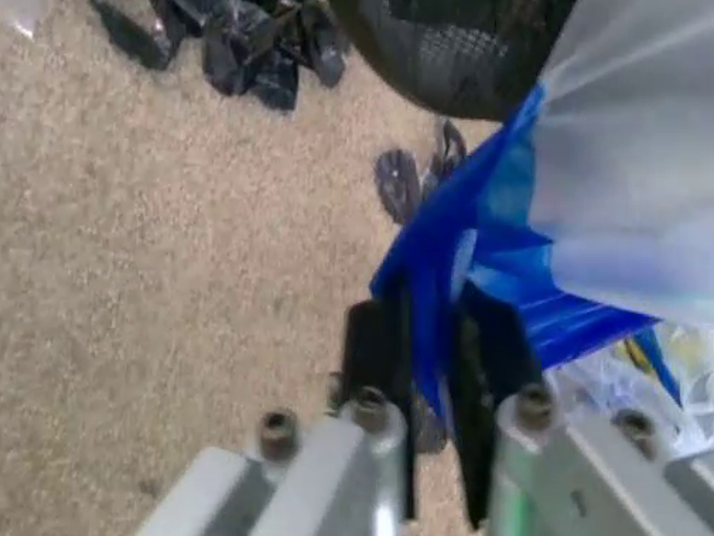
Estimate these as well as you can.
From the lens, the surface at x=157, y=402 is about 30.8 cm away.
Looking through the camera, the surface at x=655, y=381 is about 47.3 cm away.
The camera sees the surface at x=313, y=184 at a depth of 40.8 cm.
The depth at the surface at x=325, y=508 is 6.4 cm.
In the real scene, the surface at x=325, y=508 and the surface at x=313, y=184 are separated by 35.5 cm, point to point.
The camera sees the surface at x=209, y=406 at a depth of 32.7 cm.
